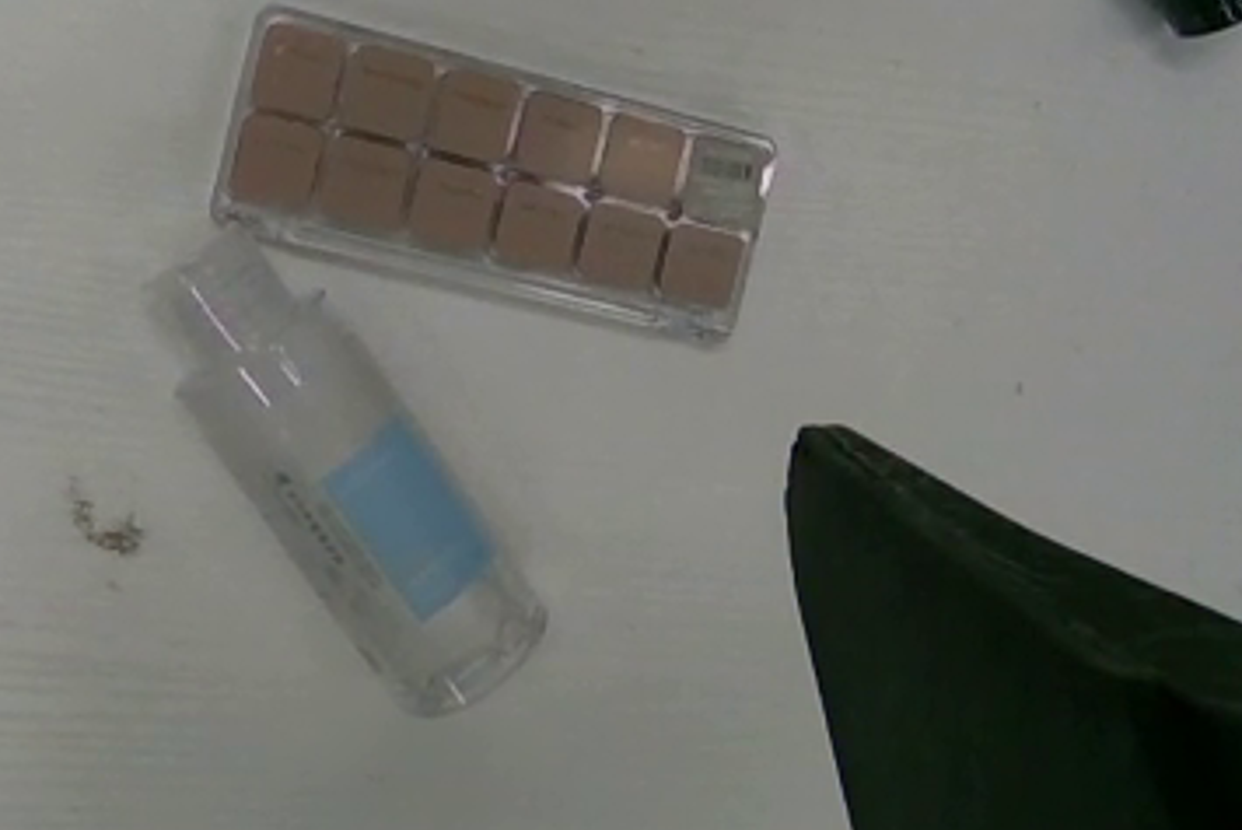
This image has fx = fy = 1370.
Q: How wide is the brown palette from the gripper's point of view? I need it in inches.
A: I'd put it at 2.0 inches.
Q: Please, the length of the brown palette? I need it in inches.
A: About 5.0 inches.
Q: how wide the blue label is? I need it in inches.
A: roughly 1.0 inches
Q: Next: overall length of the blue label. I need it in inches.
A: It comes to about 1.5 inches.
